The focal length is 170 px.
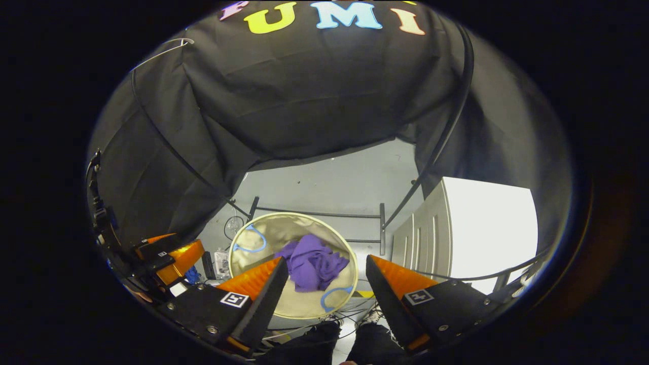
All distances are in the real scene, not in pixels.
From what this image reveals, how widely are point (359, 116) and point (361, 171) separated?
40.7cm

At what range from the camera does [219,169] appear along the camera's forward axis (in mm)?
910

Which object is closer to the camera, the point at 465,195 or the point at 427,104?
the point at 465,195

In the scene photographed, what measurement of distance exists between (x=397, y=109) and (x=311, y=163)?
0.738 meters

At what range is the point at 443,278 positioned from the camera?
217 millimetres

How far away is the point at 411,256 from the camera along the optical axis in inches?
17.47

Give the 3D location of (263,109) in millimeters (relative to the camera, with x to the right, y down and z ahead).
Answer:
(-363, -508, 803)

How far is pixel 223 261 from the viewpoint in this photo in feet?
1.836

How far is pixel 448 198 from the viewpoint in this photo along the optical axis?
30.2 centimetres

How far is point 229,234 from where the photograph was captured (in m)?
0.898

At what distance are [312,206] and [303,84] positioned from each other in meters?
0.795

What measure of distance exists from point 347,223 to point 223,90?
1.138m

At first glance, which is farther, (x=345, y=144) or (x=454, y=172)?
(x=345, y=144)

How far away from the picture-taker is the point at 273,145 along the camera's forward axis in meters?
1.021

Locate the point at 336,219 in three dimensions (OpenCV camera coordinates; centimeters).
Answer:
(6.1, 20.9, 89.5)

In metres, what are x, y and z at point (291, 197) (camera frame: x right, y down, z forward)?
(-0.217, 0.078, 0.994)

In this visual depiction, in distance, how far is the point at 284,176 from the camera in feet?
3.568

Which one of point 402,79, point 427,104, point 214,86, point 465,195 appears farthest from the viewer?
point 427,104

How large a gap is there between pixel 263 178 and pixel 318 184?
412mm

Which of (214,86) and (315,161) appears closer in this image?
(214,86)

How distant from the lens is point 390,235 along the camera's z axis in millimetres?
797

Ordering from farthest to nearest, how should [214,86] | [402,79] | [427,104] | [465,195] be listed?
[427,104] → [402,79] → [214,86] → [465,195]

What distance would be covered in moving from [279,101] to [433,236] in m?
0.984
